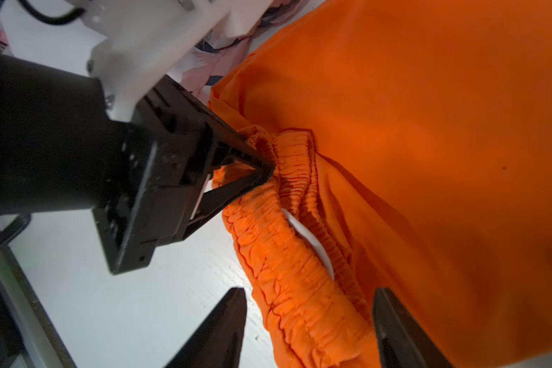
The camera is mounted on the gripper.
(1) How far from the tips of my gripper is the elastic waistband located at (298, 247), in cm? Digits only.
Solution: 5.3
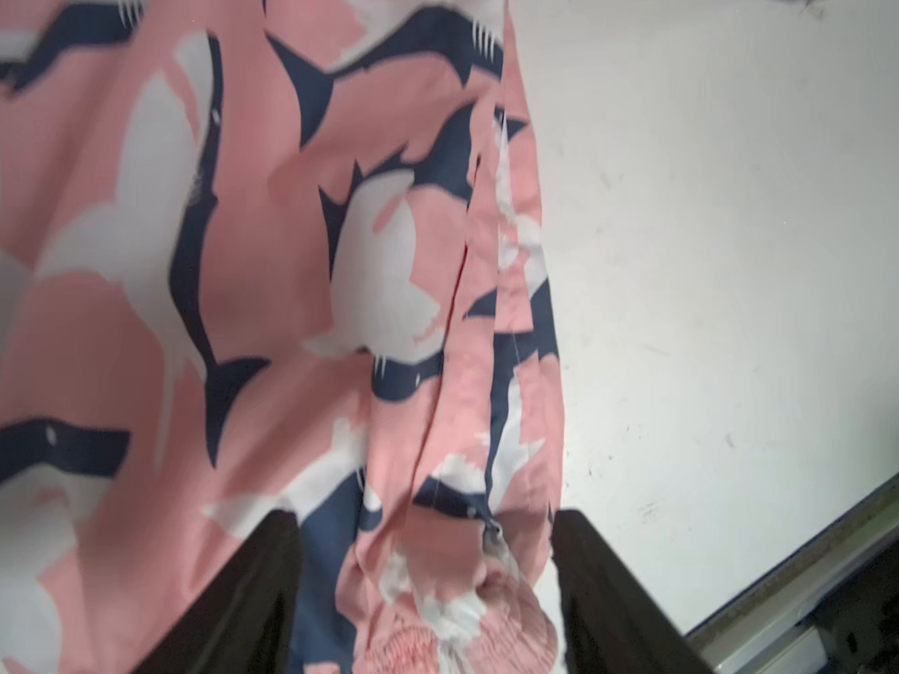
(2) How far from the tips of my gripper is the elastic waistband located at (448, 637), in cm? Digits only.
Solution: 9.9
